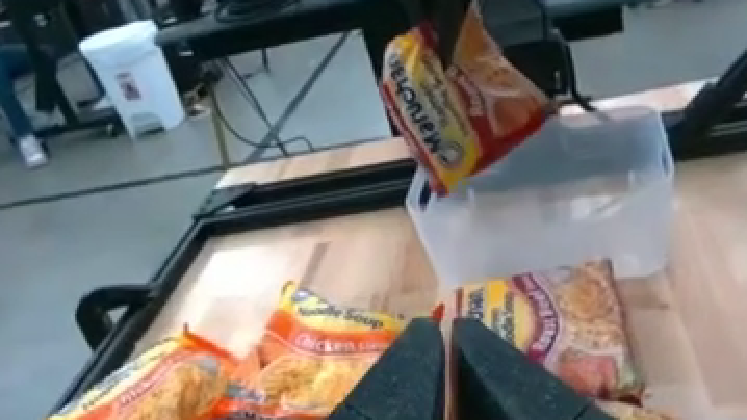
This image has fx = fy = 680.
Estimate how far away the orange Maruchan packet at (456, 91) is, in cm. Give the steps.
Actual size ≈ 11.3 cm
Endpoints: (416, 27), (499, 157)
Size in pixels = √((499 − 416)² + (157 − 27)²) = 154 px
Distance from the camera = focal length × actual size ÷ size in pixels = 680 × 11.3 ÷ 154 = 49.9 cm
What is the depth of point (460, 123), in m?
0.492
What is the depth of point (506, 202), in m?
0.503
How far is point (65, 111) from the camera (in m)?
4.222
